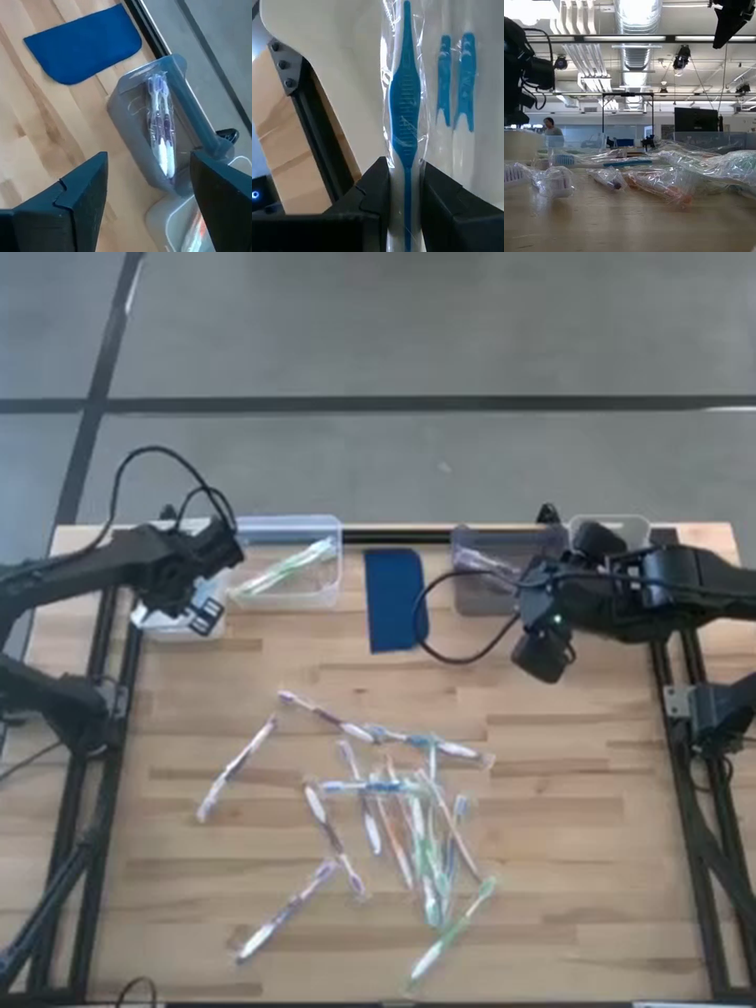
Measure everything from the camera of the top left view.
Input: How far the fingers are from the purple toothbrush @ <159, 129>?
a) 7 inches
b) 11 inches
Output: b
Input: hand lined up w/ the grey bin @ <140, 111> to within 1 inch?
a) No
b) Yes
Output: a
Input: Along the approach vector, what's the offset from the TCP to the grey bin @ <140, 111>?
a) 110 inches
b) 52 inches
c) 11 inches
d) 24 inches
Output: c
